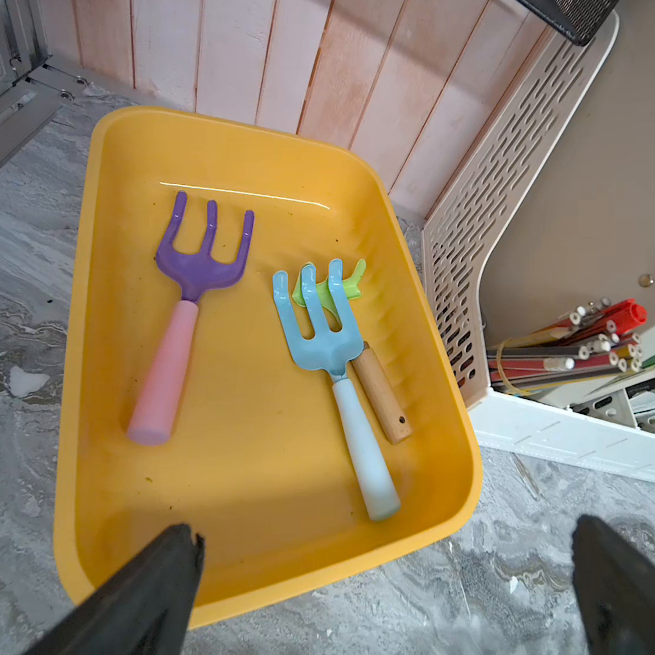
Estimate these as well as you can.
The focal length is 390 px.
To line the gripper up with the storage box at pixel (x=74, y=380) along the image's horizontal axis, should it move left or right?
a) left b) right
a
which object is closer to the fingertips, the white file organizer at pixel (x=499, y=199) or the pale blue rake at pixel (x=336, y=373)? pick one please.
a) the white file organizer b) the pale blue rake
b
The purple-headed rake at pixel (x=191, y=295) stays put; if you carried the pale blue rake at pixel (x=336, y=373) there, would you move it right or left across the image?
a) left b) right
a
